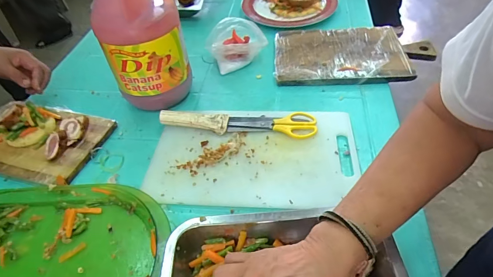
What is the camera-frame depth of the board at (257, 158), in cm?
53.0
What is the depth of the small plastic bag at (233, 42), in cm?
71.8
